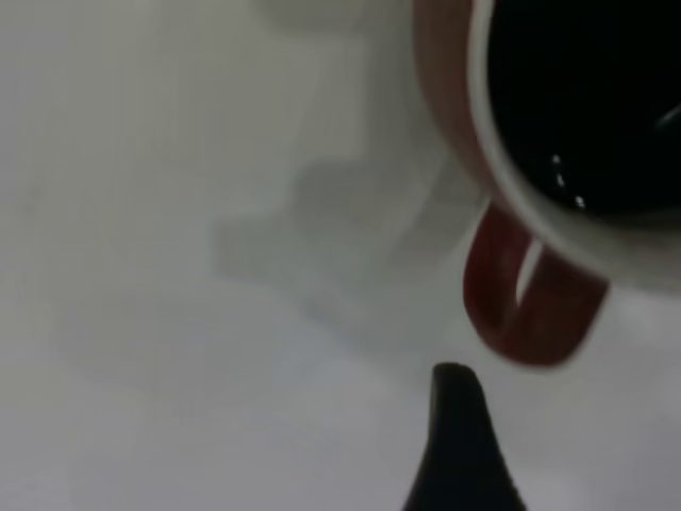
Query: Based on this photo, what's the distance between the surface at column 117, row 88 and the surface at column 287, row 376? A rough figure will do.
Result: approximately 11 centimeters
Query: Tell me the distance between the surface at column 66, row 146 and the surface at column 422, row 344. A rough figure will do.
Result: approximately 14 centimeters
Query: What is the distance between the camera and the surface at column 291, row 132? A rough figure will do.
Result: approximately 20 centimeters
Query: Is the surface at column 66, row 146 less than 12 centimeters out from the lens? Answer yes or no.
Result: no
